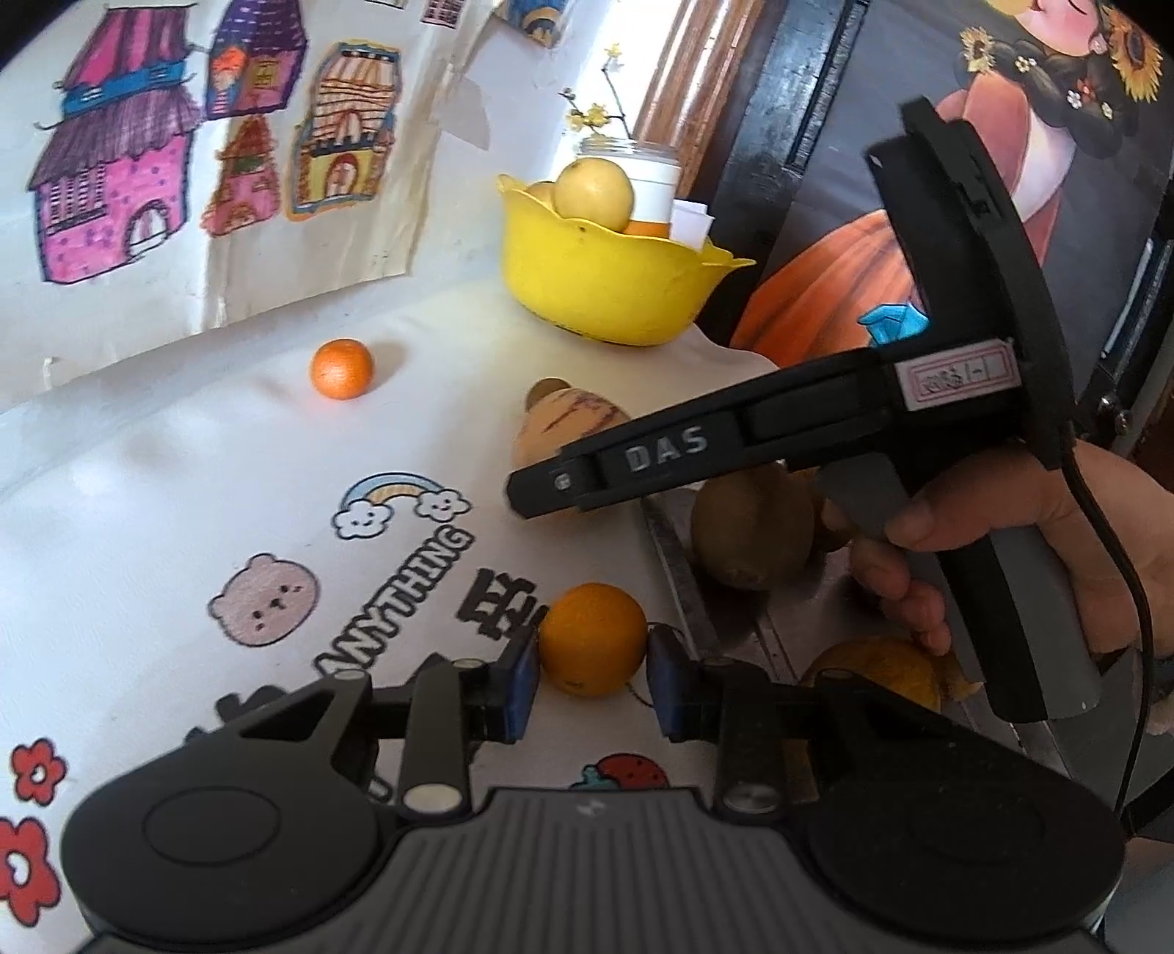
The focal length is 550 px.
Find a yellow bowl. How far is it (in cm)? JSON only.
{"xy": [596, 282], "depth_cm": 35.8}
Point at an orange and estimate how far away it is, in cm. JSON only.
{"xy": [593, 634], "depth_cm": 14.0}
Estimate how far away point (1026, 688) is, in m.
0.126
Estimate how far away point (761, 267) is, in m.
0.679
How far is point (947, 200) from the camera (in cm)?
9.3
